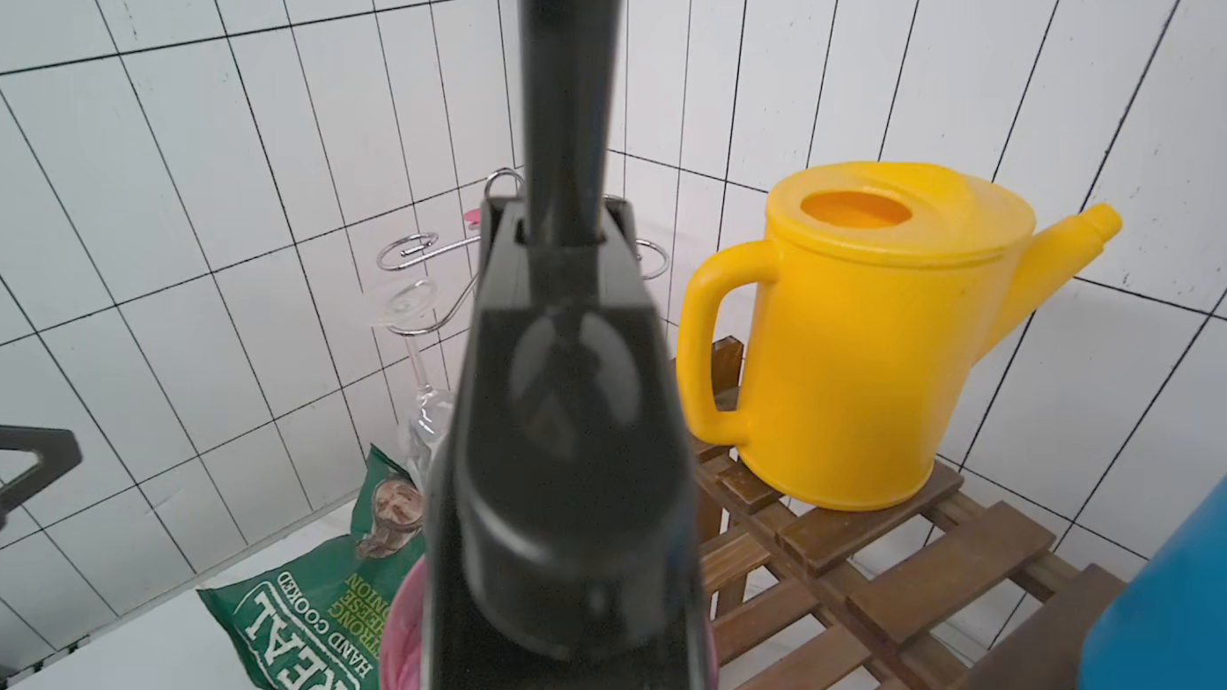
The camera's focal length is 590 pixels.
* **the yellow watering can - width (cm):** 9.9
* **distant one of the green crisp bag, the yellow watering can:** green crisp bag
* **spatial distance the green crisp bag near (301, 616) to the yellow watering can near (900, 267) (cm):** 50.5
